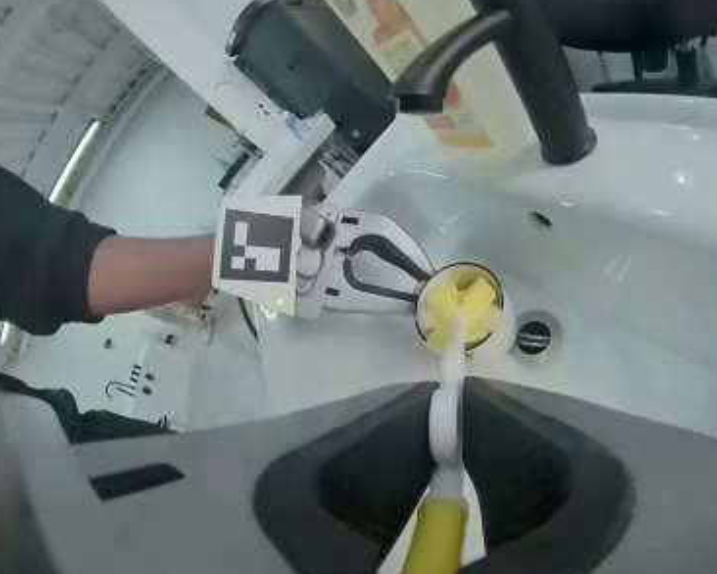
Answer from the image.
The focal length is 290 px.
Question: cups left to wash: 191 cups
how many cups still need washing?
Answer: 191 cups

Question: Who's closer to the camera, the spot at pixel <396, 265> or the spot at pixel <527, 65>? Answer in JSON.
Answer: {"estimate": "spot at pixel <527, 65>"}

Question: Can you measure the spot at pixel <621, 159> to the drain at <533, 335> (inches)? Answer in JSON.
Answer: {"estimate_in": 7.5}

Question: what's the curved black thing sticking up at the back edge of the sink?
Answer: that's a faucet.

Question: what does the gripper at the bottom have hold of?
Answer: it's holding a brush-like tool with a yellow and white handle.

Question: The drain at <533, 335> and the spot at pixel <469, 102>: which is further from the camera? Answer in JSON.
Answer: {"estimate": "drain at <533, 335>"}

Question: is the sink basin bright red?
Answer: no, the sink basin is white.

